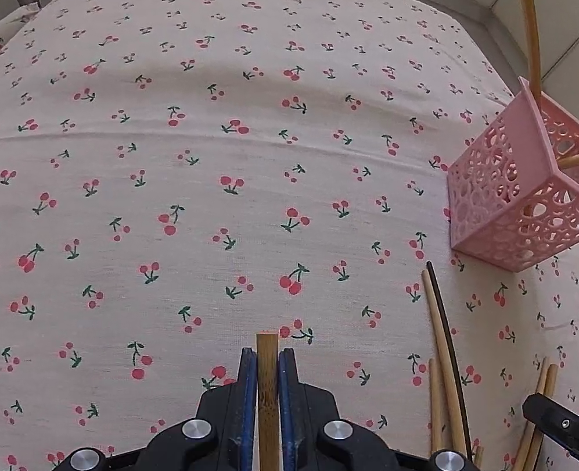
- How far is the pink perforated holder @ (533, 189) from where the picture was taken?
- 15.2 cm.
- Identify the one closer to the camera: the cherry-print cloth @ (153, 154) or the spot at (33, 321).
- The spot at (33, 321).
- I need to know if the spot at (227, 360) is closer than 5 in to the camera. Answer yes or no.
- No.
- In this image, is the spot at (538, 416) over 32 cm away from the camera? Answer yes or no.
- No.
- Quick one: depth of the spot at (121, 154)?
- 20.2 cm.
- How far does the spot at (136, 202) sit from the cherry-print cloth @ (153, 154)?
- 3.4 cm.
